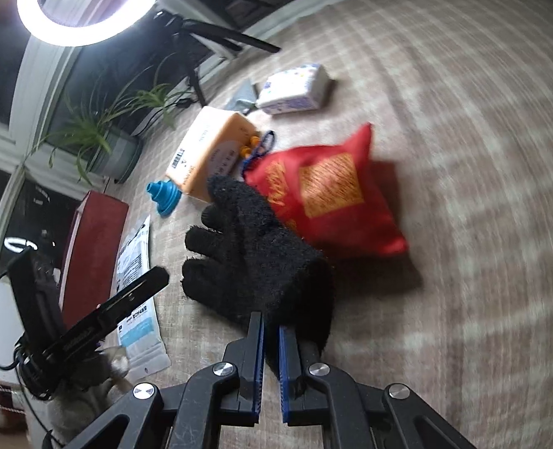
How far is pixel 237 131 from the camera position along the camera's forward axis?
0.274 meters

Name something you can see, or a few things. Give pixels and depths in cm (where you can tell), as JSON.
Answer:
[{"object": "red box", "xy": [93, 251], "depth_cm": 42.7}, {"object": "black fuzzy glove", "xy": [253, 251]}]

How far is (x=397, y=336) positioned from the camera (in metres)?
0.137

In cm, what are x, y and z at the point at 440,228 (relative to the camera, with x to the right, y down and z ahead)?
(10.7, 0.0, 14.4)

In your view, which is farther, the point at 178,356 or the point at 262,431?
the point at 178,356

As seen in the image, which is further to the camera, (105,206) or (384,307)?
(105,206)

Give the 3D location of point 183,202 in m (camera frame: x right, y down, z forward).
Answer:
(-0.131, -0.034, 0.348)

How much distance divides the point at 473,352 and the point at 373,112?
20.4cm

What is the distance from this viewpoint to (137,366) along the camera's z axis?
0.924 feet

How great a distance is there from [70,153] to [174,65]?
542 millimetres

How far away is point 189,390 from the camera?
0.201ft

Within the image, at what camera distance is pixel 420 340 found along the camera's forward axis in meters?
0.128

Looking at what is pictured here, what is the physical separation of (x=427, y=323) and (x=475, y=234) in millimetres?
65

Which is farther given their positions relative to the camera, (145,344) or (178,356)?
(145,344)

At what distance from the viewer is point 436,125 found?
166mm

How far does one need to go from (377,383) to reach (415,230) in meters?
0.103

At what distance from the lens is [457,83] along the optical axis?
0.531 feet

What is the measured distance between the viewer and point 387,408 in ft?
0.179
